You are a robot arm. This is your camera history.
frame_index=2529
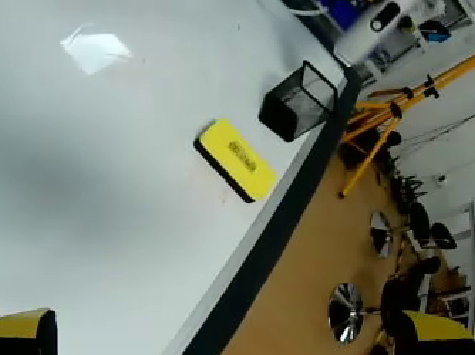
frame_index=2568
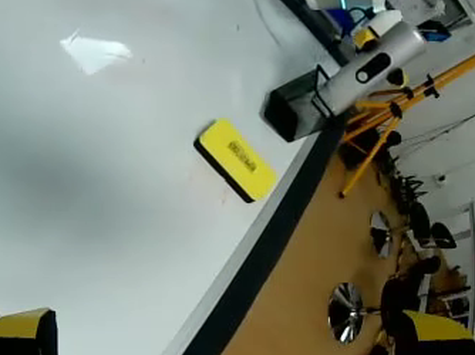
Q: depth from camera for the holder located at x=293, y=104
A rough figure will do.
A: Roughly 43 centimeters.
